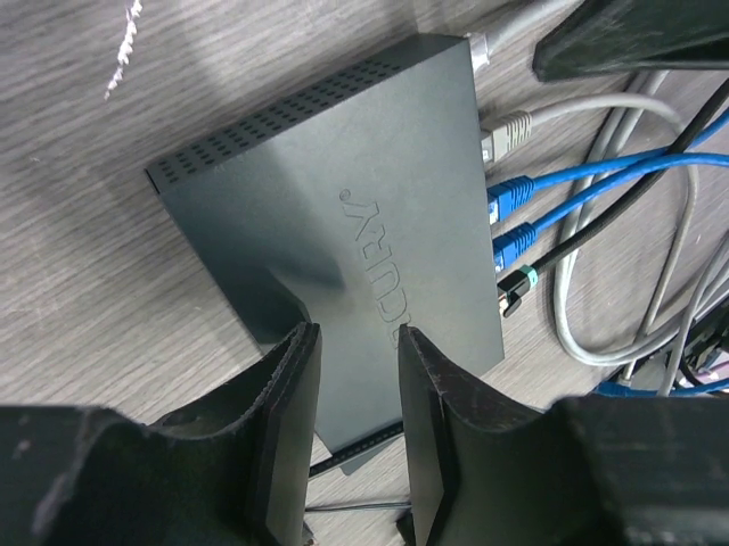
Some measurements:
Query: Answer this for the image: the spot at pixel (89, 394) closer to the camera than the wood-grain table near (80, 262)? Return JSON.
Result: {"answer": false}
